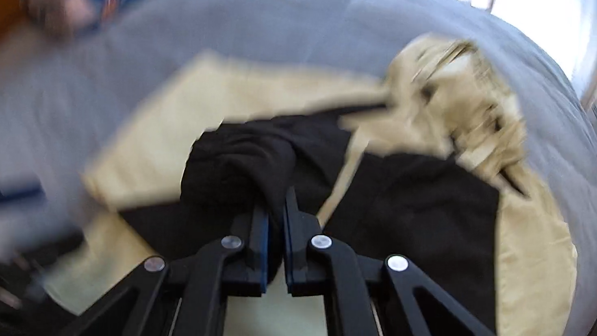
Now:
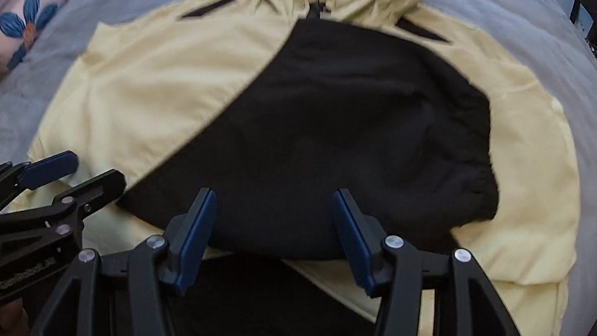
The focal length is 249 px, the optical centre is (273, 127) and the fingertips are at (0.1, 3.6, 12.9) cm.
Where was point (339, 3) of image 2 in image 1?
[471, 143]
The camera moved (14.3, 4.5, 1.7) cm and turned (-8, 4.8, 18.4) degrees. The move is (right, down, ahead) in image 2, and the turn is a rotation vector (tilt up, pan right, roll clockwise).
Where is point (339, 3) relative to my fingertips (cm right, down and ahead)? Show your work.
In image 1: (471, 143)
Lens distortion: too large to triangulate
Estimated depth: about 23.6 cm
Right of the camera: about 7.0 cm
Down from the camera: about -13.3 cm
Offset = (right, down, depth) - fingertips = (7.0, -13.3, 23.6) - (0.1, 3.6, 12.9) = (6.9, -16.9, 10.7) cm
Would the fingertips close on that exact spot? no
